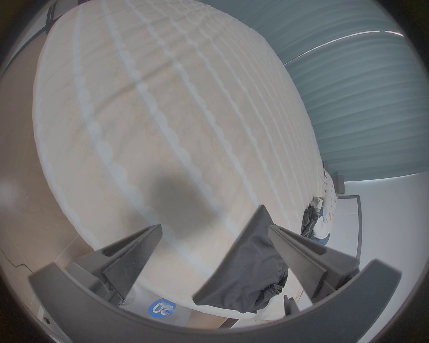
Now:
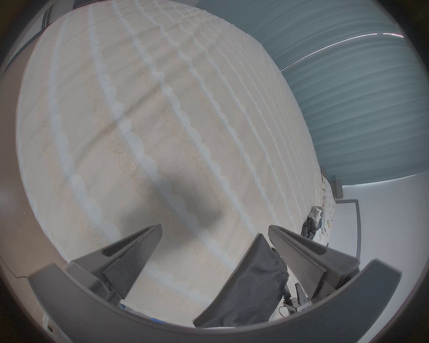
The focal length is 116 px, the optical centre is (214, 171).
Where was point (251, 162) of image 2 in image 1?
[253, 135]
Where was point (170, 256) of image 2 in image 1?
[172, 207]
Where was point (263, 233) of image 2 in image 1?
[265, 205]
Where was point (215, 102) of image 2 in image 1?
[219, 80]
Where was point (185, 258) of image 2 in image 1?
[187, 213]
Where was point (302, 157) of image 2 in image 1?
[303, 145]
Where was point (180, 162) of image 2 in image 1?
[187, 121]
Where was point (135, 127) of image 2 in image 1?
[150, 89]
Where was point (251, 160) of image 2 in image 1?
[252, 132]
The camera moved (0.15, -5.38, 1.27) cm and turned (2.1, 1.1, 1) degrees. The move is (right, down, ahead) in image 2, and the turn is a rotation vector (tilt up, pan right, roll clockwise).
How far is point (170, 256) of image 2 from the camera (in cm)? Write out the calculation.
Match in image 1: (172, 207)
Lens distortion: too large to triangulate
Depth by eye ≈ 11.6 cm
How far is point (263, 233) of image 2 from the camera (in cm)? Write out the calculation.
Match in image 1: (265, 205)
Lens distortion: too large to triangulate
Depth by eye ≈ 23.0 cm
